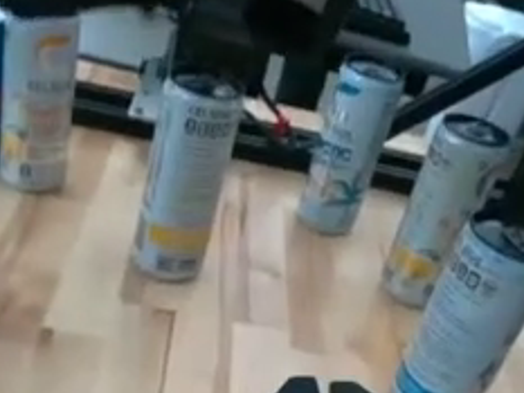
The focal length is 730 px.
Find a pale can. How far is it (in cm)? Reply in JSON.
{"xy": [199, 117], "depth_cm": 49.1}
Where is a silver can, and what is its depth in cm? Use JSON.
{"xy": [468, 151], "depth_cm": 54.4}
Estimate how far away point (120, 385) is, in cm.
46.7
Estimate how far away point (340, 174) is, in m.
0.655
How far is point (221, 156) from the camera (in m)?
0.516
